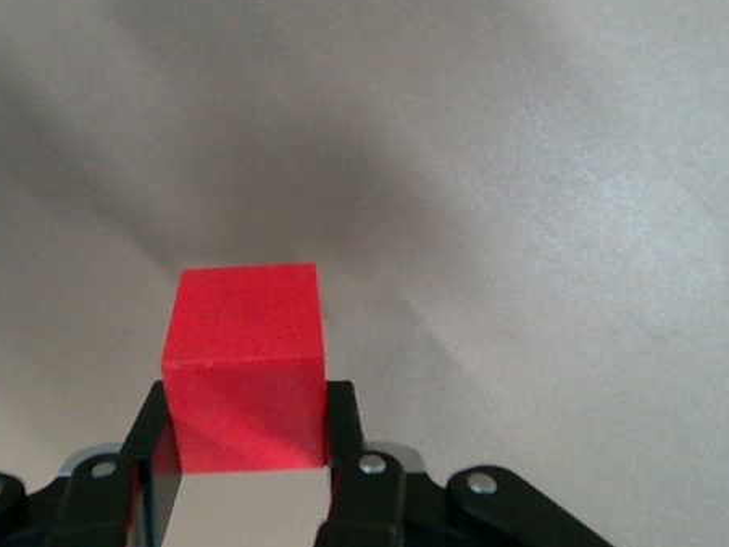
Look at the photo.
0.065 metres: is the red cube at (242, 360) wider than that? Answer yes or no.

No

